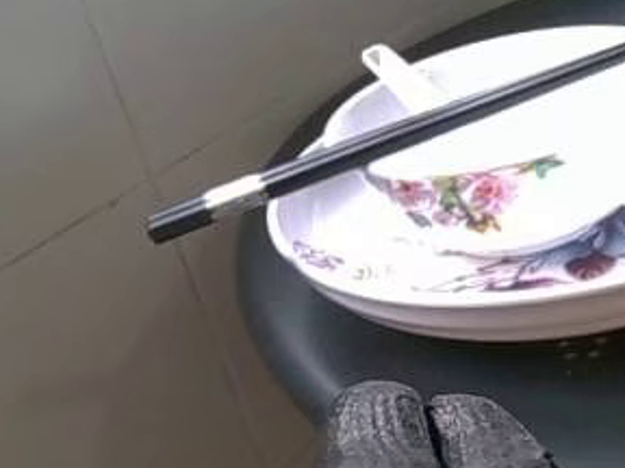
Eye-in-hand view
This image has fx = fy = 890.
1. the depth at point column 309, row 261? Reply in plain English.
Relative to the camera, point column 309, row 261 sits at a depth of 32 centimeters.
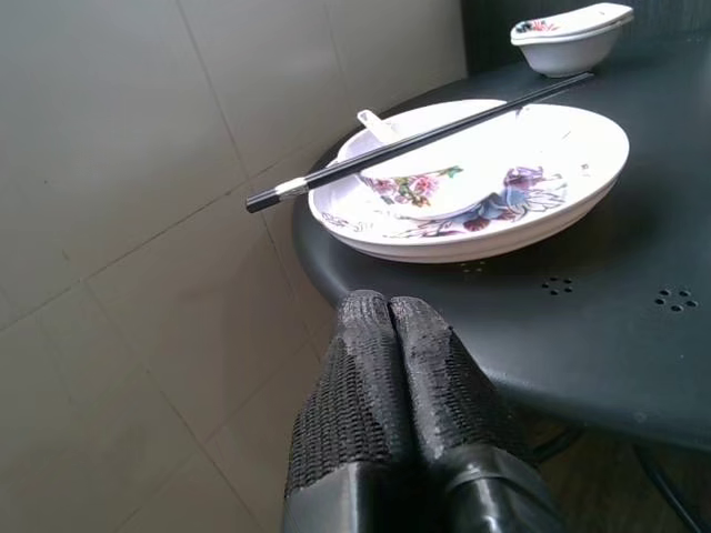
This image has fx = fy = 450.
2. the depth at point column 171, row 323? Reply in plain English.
Relative to the camera, point column 171, row 323 sits at a depth of 46 centimeters.
